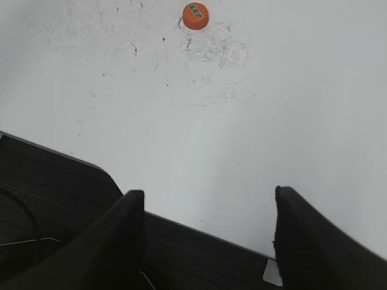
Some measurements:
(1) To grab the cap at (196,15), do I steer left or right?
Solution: Left.
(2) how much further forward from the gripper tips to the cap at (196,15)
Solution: 0.297 meters.
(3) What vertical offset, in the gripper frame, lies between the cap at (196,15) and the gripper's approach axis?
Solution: Up 0.056 meters.
